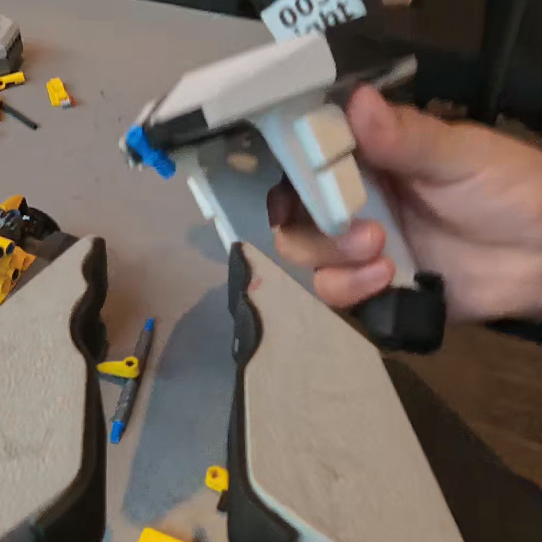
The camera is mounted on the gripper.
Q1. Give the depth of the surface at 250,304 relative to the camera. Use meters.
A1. Around 0.107m.

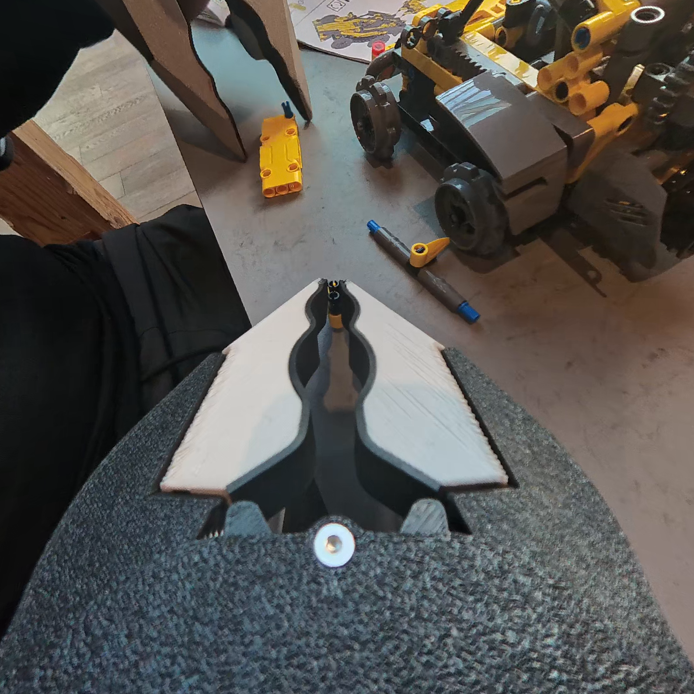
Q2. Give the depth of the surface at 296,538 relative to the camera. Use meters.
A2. Around 0.056m.

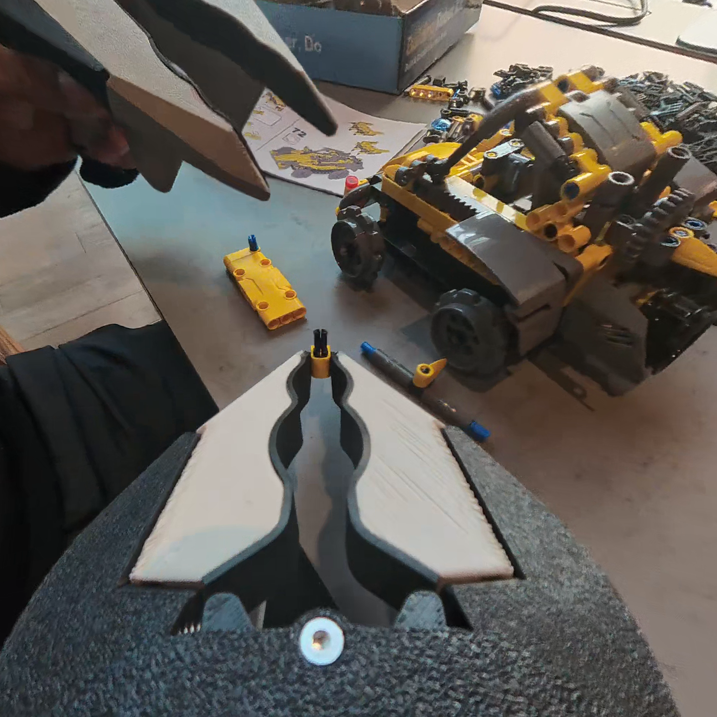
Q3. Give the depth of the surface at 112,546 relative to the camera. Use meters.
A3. Around 0.061m.

